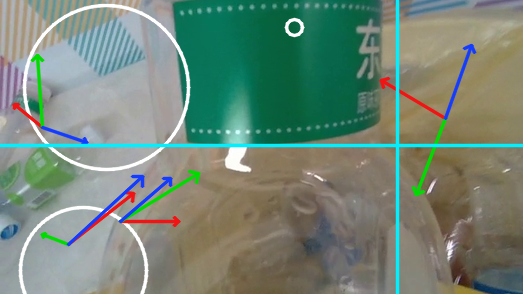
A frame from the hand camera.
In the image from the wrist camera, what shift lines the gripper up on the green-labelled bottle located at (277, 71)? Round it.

The offset is 0 cm left and 6 cm up.

